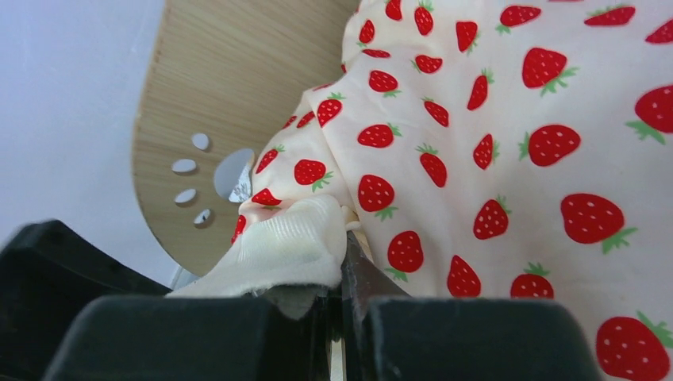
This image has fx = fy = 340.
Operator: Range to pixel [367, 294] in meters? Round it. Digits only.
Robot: 0.08
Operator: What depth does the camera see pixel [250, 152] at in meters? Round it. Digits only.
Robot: 0.28
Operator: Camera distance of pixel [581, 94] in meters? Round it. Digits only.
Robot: 0.12
